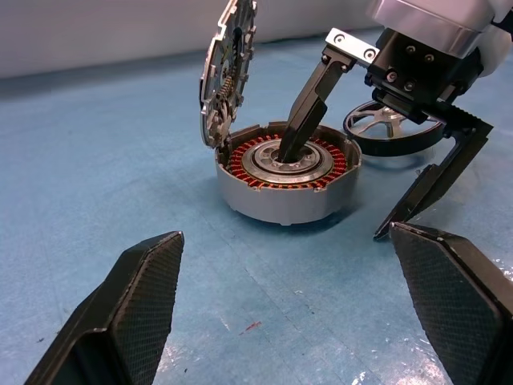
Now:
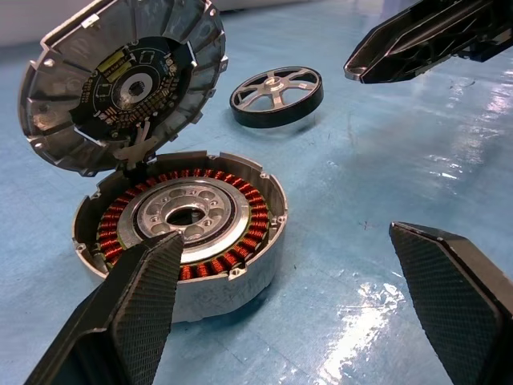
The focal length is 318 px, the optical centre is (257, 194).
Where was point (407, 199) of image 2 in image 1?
[468, 176]
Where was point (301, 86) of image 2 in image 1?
hidden
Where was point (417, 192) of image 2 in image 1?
[479, 172]
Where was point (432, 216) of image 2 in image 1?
[489, 190]
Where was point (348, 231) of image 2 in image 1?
hidden
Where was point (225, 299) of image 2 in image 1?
[305, 208]
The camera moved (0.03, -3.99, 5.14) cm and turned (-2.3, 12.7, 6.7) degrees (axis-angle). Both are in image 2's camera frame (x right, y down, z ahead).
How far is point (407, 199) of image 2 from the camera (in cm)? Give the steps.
Same point in image 1: (468, 176)
Lens distortion: small
Corrected for the turn = (468, 176) rotated by (2.3, -12.7, -6.7) degrees = (375, 148)
Disparity in y = 148 - 199 = -51 px
Pixels from centre = 148 - 194 = -46 px
Depth = (focal length * move down - pixels from centre * move ahead) / disparity = (318 * (-3.99) - (-46) * 5.14) / (-51) = (-1268.82 - (-236.44)) / (-51) = -1032.38 / (-51) = 20.2 cm
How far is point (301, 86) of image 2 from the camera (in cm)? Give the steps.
Same point in image 1: hidden, so can't triangulate
Depth ~ 26.2 cm
